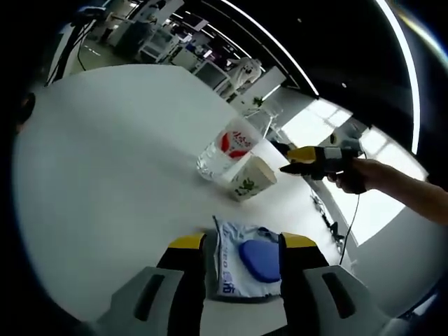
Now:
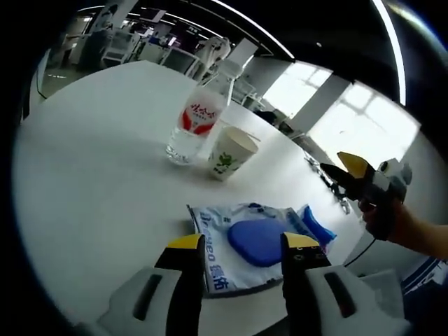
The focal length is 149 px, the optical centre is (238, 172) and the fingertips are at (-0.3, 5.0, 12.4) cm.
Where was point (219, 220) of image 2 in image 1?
[235, 235]
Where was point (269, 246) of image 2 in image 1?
[271, 265]
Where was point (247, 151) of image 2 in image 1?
[268, 181]
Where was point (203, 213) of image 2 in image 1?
[224, 226]
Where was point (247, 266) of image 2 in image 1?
[251, 278]
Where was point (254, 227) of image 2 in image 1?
[261, 247]
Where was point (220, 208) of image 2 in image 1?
[237, 225]
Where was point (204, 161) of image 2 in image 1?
[226, 181]
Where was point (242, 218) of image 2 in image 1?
[252, 237]
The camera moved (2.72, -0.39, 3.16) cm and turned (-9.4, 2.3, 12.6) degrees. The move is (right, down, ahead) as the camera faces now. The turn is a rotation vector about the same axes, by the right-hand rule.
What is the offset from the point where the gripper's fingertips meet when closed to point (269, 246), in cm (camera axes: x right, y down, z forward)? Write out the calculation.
In image 1: (271, 265)
Lens distortion: too large to triangulate
Depth by eye ≈ 18.4 cm
Right of the camera ≈ 4.3 cm
Down from the camera ≈ 10.1 cm
Offset = (right, down, depth) - fingertips = (4.3, 10.1, 18.4) - (-0.3, 5.0, 12.4) = (4.6, 5.1, 6.0) cm
Would the fingertips close on that exact spot? no
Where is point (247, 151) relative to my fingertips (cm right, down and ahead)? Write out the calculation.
In image 1: (268, 181)
Lens distortion: small
Without the rotation = (268, 181) rotated by (9.4, -2.3, -12.6) degrees = (261, 151)
Shift in x = 261 - 247 = 14 px
Pixels from centre = 261 - 238 = 23 px
Depth = (focal length · move right - pixels from centre · move ahead) / shift = (149 · 2.72 - 23 · 3.16) / 14 = (405.28 - 72.68) / 14 = 332.6 / 14 = 23.8 cm
Right of the camera = (x - centre x) · depth / focal length = (247 - 238) · 23.8 / 149 = 1.4 cm
Down from the camera = (y - centre y) · depth / focal length = (151 - 172) · 23.8 / 149 = -3.4 cm
Offset = (right, down, depth) - fingertips = (1.4, -3.4, 23.8) - (-0.3, 5.0, 12.4) = (1.7, -8.4, 11.4) cm
Would the fingertips close on that exact spot? no
